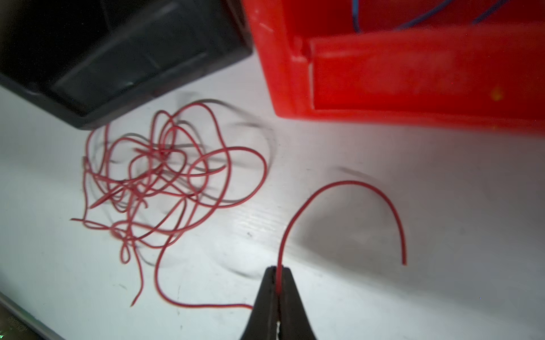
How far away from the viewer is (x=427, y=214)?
9.1cm

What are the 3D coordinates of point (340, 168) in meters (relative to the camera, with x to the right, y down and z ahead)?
(0.035, 0.000, 0.100)

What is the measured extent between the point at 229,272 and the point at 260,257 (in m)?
0.03

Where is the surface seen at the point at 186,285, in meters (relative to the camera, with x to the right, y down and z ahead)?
(-0.070, 0.087, 0.152)

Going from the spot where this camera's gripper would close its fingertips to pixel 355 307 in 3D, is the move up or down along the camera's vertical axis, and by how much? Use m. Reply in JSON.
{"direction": "down", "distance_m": 0.024}

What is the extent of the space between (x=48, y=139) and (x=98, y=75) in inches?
6.50

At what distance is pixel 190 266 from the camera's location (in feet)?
0.48

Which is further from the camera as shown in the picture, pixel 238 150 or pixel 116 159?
pixel 116 159

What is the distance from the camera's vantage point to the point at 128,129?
147 mm

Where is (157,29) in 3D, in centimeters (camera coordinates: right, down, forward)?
(-4.5, -5.0, 7.3)

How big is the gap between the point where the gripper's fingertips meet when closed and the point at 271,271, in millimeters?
9

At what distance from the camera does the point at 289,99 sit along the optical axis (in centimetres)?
6.7

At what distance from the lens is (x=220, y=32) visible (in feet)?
0.23

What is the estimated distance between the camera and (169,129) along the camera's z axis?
5.08 inches

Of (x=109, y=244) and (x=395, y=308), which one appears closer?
(x=395, y=308)

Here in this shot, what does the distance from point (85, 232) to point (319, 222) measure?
0.23 m

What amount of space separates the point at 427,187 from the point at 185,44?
0.12 meters

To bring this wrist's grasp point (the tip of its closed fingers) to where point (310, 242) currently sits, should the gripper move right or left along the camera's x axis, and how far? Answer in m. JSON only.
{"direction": "right", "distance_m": 0.020}

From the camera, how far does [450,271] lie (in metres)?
0.09

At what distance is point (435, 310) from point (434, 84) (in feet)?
0.35

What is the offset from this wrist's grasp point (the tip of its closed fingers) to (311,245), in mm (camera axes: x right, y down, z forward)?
(21, -9, 17)

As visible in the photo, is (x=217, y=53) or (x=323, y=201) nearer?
(x=217, y=53)

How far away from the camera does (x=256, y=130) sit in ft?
0.37

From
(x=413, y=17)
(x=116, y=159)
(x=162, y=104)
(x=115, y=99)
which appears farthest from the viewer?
(x=116, y=159)

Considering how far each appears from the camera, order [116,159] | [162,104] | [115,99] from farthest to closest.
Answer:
[116,159] → [162,104] → [115,99]

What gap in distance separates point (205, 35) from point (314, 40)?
0.149 feet

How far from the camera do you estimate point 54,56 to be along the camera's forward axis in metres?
0.10
